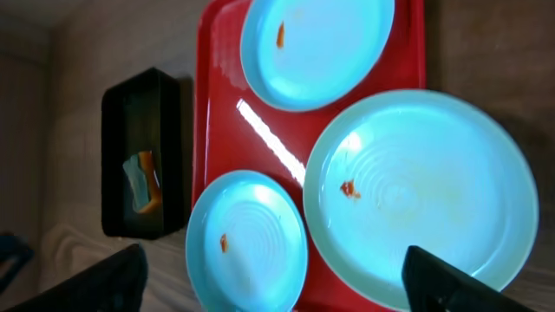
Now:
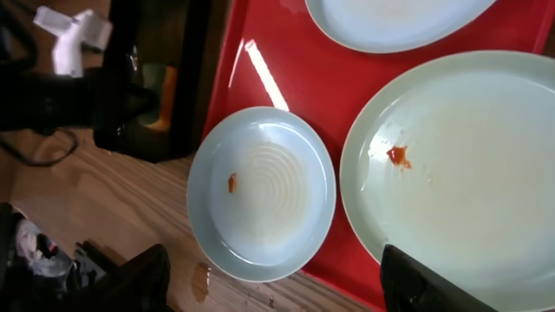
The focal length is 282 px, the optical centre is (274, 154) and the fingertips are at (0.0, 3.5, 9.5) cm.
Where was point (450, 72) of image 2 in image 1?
[363, 114]
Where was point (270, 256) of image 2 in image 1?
[268, 303]
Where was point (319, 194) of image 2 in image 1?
[294, 237]
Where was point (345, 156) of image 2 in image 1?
[306, 199]
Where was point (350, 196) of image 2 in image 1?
[319, 233]
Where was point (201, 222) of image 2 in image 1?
[204, 285]
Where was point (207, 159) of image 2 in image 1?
[199, 227]
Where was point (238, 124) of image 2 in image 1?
[218, 190]
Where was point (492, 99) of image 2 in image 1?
[403, 128]
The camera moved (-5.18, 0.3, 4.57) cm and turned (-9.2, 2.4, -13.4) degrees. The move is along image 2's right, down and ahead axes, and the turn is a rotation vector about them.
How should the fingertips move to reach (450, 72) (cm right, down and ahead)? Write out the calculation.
Same point in image 1: (363, 114)
Lens distortion: small
Corrected for the turn = (363, 114) rotated by (9.2, -2.4, 13.4) degrees = (365, 89)
Parallax in x = 365 − 450 = -85 px
Pixels from centre = 365 − 274 = 91 px
Depth = (focal length × move right − pixels from centre × move ahead) / parallax = (282 × (-5.18) − 91 × 4.57) / (-85) = (-1460.76 − 415.87) / (-85) = -1876.63 / (-85) = 22.1 cm
Right of the camera = (x − centre x) × depth / focal length = (450 − 274) × 22.1 / 282 = 13.8 cm
Down from the camera = (y − centre y) × depth / focal length = (72 − 154) × 22.1 / 282 = -6.4 cm
Offset = (right, down, depth) − fingertips = (13.8, -6.4, 22.1) − (0.0, 3.5, 9.5) = (13.8, -9.9, 12.6) cm
Would the fingertips close on that exact spot? no
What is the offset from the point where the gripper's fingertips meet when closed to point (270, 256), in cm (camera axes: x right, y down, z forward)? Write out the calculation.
Same point in image 1: (268, 303)
Lens distortion: small
Corrected for the turn = (268, 303) rotated by (9.2, -2.4, 13.4) degrees = (230, 244)
Parallax in x = 230 − 270 = -40 px
Pixels from centre = 230 − 274 = -44 px
Depth = (focal length × move right − pixels from centre × move ahead) / parallax = (282 × (-5.18) − (-44) × 4.57) / (-40) = (-1460.76 − (-201.08)) / (-40) = -1259.68 / (-40) = 31.5 cm
Right of the camera = (x − centre x) × depth / focal length = (270 − 274) × 31.5 / 282 = -0.4 cm
Down from the camera = (y − centre y) × depth / focal length = (256 − 154) × 31.5 / 282 = 11.4 cm
Offset = (right, down, depth) − fingertips = (-0.4, 11.4, 31.5) − (0.0, 3.5, 9.5) = (-0.4, 7.9, 22.0) cm
Would the fingertips close on that exact spot? no
